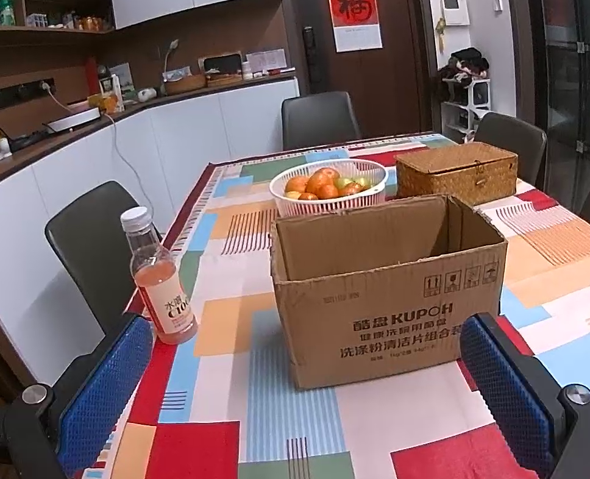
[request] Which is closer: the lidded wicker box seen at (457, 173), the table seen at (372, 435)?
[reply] the table
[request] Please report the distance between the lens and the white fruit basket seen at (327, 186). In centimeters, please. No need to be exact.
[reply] approximately 73 centimeters
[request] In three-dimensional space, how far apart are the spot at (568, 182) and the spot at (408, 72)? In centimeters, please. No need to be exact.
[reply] approximately 137 centimeters
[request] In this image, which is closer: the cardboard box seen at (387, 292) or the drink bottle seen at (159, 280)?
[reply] the cardboard box
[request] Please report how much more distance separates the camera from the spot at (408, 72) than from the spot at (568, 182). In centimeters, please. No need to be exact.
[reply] approximately 78 centimeters
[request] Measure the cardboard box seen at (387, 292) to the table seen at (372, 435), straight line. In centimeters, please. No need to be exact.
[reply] approximately 15 centimeters
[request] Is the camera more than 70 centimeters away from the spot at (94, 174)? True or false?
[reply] true
